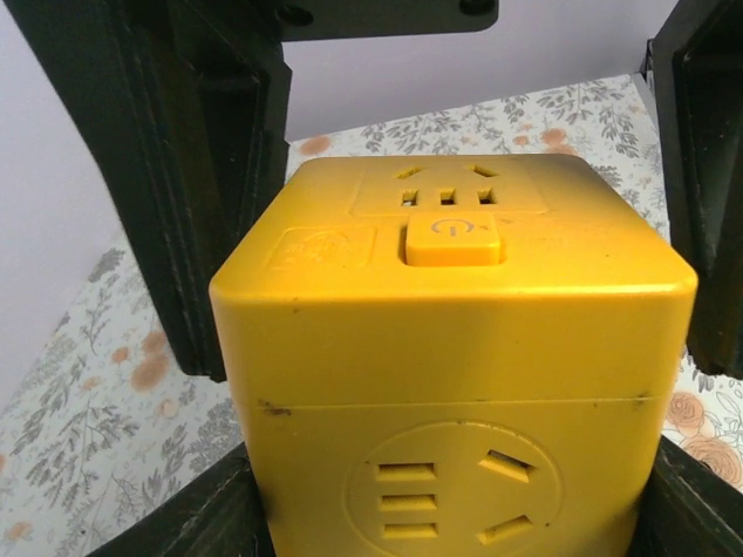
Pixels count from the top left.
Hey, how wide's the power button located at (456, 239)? Just about 1.2cm.
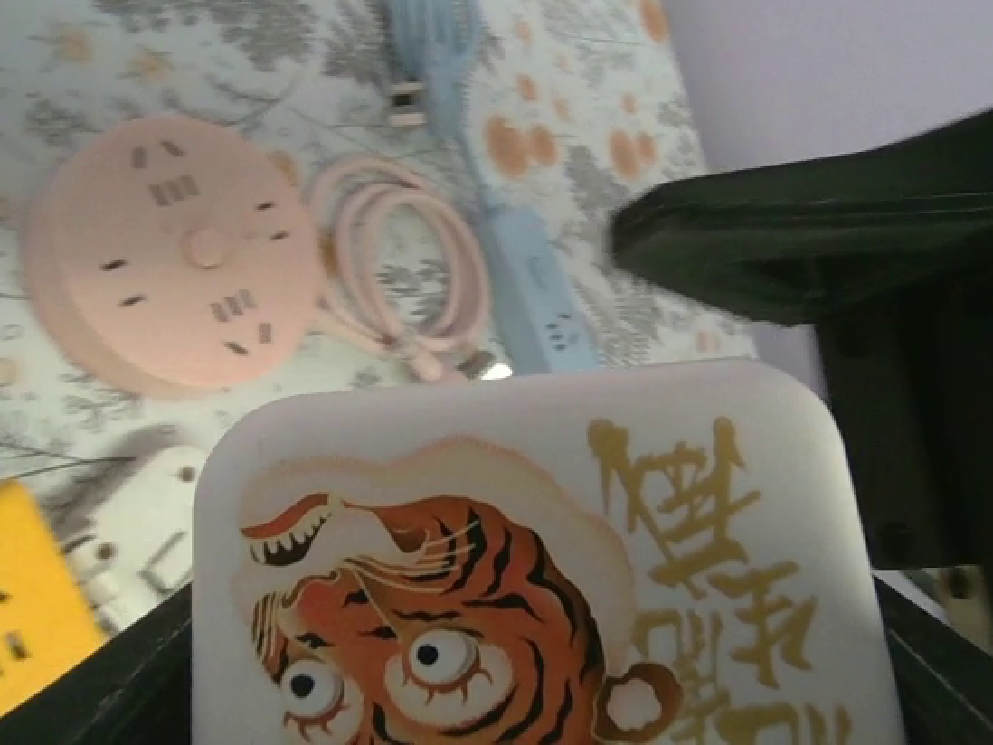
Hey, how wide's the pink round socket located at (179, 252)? Just about 10.6cm.
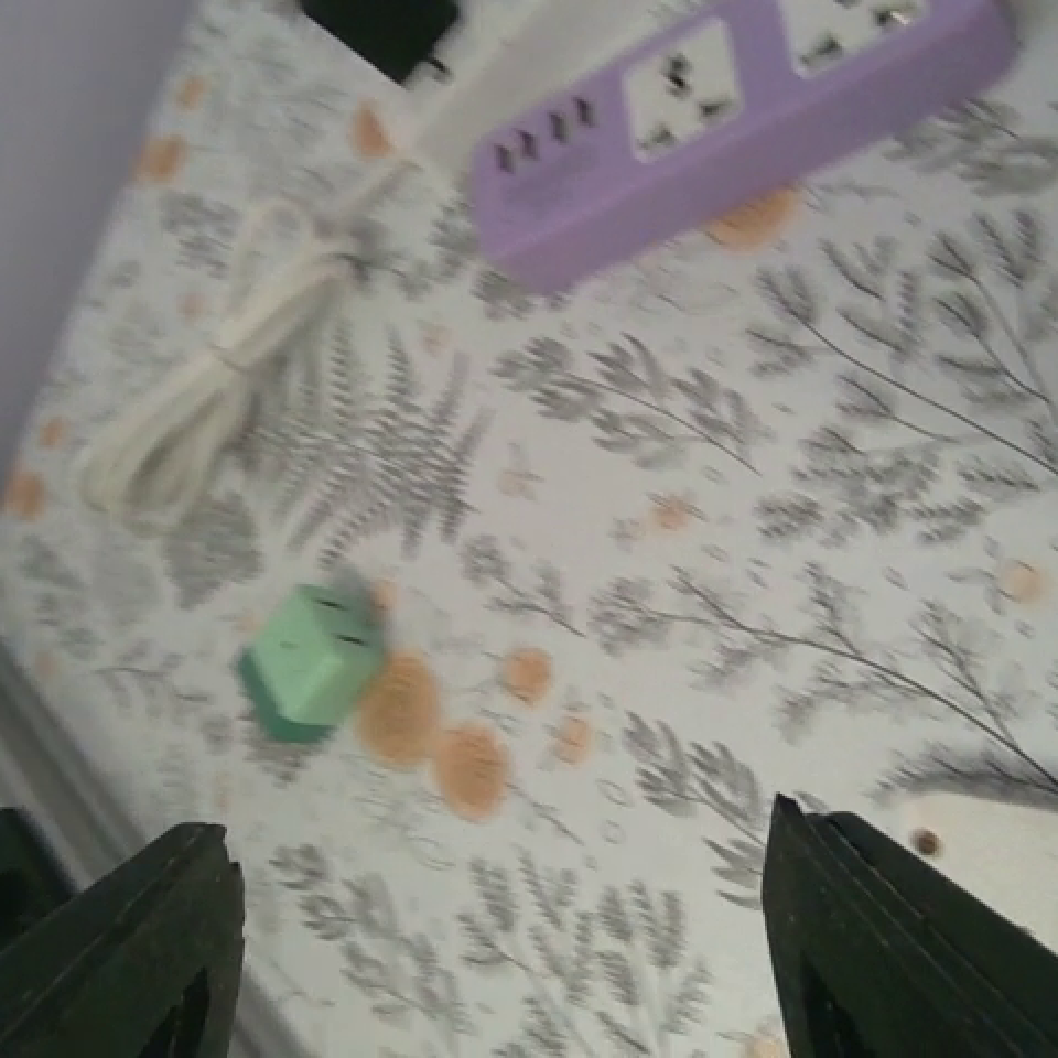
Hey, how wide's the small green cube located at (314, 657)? Just about 6.0cm.
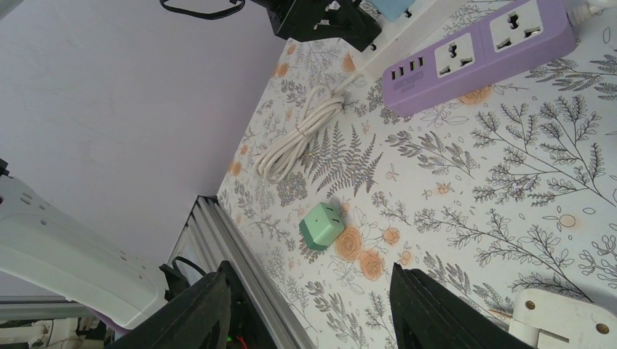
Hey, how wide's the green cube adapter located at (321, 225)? Just about 5.6cm.
